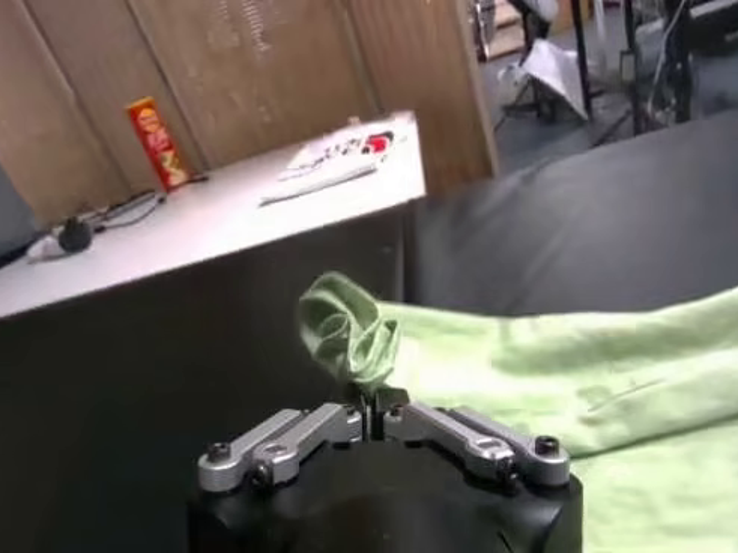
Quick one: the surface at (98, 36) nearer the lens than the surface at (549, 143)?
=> yes
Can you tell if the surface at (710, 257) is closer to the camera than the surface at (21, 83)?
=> yes
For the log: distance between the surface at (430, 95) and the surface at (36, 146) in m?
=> 1.21 meters
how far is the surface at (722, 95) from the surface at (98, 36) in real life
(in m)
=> 2.92 meters
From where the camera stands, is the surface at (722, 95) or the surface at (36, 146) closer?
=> the surface at (36, 146)
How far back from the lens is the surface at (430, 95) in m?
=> 1.07 meters
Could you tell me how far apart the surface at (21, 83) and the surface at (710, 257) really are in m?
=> 1.73 meters
